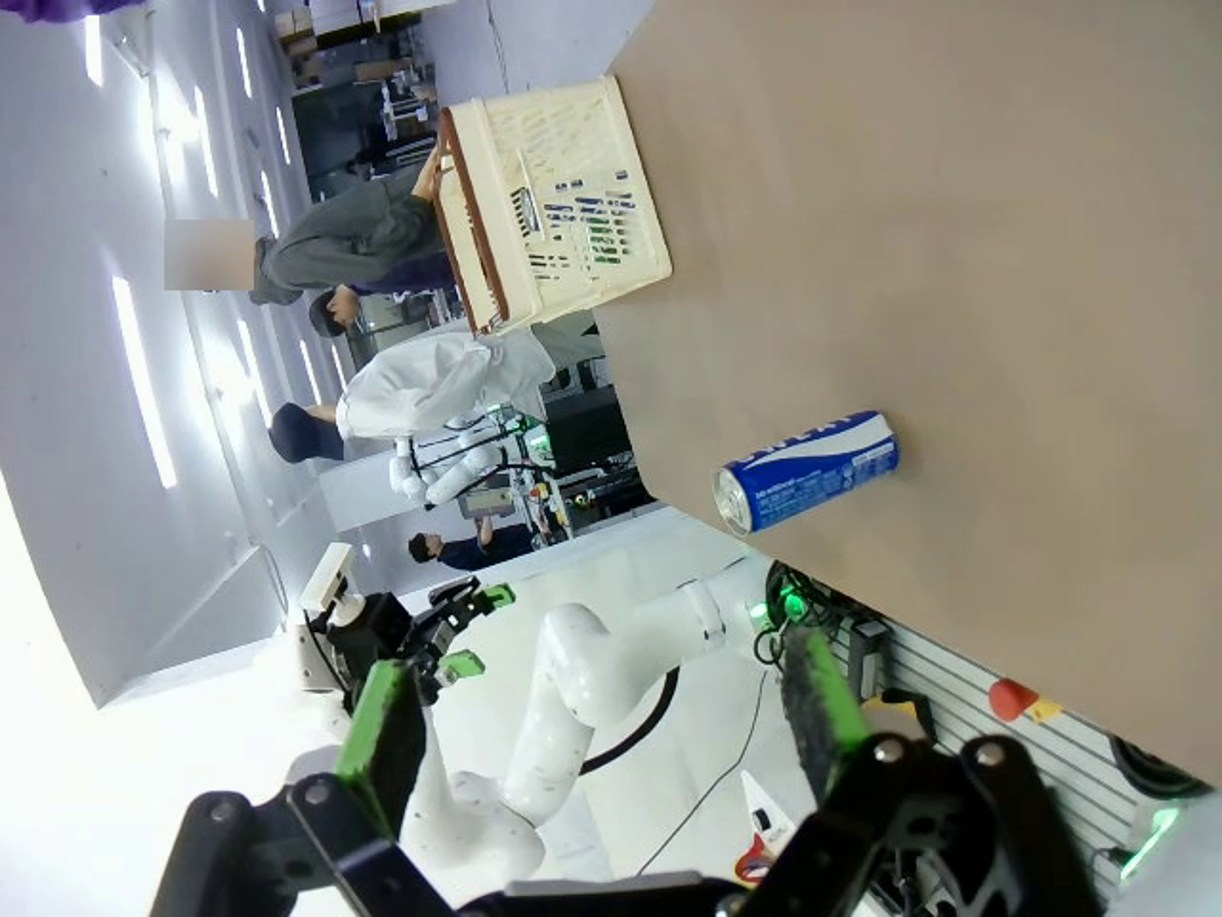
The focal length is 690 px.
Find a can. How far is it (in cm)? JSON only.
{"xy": [806, 472], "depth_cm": 46.0}
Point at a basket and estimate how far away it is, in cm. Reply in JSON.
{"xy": [556, 201], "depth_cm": 71.3}
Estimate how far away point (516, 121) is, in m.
0.684
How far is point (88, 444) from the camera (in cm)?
230.1
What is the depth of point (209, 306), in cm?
390.4
